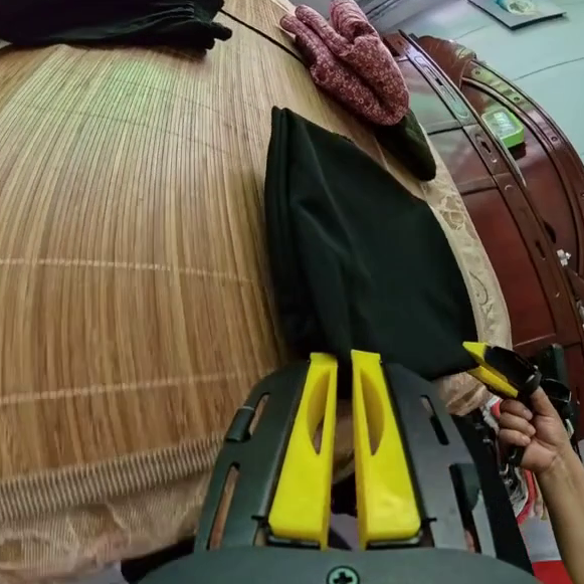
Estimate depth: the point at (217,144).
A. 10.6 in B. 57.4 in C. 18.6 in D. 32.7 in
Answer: A
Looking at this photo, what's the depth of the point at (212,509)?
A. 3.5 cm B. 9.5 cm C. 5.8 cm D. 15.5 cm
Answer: C
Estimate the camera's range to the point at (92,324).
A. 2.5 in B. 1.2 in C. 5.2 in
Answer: C
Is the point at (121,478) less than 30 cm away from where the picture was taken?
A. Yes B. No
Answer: A
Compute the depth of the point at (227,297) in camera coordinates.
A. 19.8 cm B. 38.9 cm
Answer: A
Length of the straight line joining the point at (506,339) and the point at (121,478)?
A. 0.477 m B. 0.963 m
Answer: B
